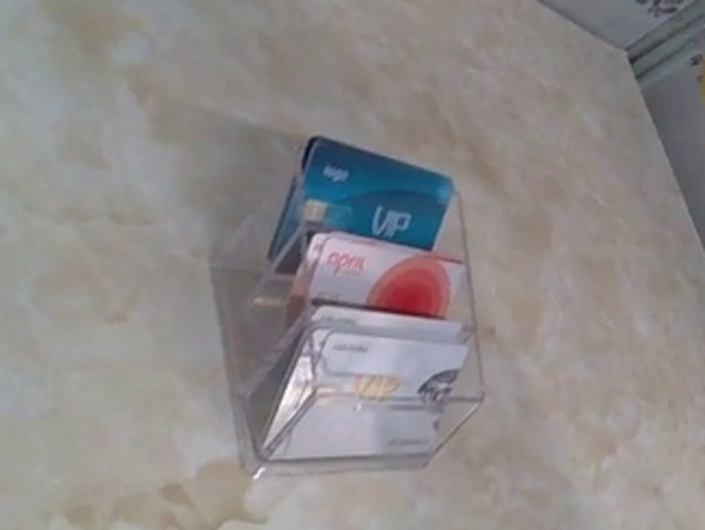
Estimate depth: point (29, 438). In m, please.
0.286

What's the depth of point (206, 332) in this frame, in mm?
354

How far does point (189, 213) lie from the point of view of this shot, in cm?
37.6

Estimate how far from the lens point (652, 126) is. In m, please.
0.843

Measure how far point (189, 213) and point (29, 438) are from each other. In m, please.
0.125

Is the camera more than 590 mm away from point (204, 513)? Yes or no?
no

